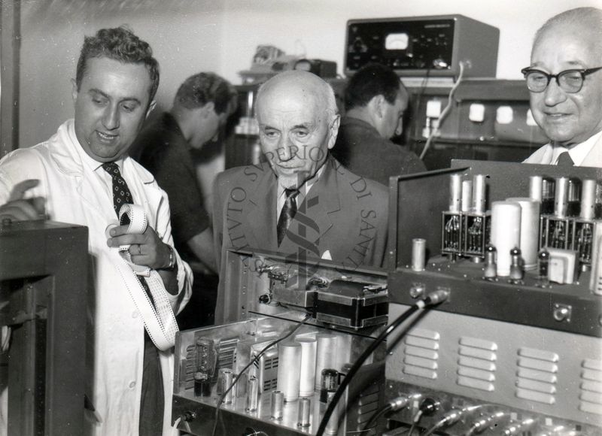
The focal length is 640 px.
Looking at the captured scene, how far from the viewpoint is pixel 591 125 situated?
147 cm

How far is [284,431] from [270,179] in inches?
29.2

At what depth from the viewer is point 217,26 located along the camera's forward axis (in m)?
3.55

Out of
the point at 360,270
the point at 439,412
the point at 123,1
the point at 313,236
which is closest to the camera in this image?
the point at 439,412

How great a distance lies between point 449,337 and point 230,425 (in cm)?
50

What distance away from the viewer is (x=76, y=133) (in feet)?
5.62

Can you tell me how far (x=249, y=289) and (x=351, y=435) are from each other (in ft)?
1.37

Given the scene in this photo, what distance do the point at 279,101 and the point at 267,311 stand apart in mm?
584

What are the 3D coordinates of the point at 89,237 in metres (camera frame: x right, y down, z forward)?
(-0.54, 0.05, 1.63)

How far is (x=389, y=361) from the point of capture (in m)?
1.10

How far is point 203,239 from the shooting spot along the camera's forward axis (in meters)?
2.79

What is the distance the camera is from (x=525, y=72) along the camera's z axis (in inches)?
55.3

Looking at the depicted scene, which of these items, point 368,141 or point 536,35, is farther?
point 368,141

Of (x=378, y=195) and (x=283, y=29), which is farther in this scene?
(x=283, y=29)

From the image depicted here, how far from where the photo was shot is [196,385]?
1329mm

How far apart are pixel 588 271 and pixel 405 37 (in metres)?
1.91

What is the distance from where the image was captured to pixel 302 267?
1.37 m

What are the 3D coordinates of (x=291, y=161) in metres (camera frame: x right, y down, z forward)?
(-0.03, -0.15, 1.71)

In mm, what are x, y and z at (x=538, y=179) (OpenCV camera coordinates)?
(412, -67, 1108)

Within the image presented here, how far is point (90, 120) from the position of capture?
5.65 feet

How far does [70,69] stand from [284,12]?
126 centimetres

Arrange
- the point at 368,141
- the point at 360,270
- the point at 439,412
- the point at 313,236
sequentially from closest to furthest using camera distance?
the point at 439,412 → the point at 360,270 → the point at 313,236 → the point at 368,141
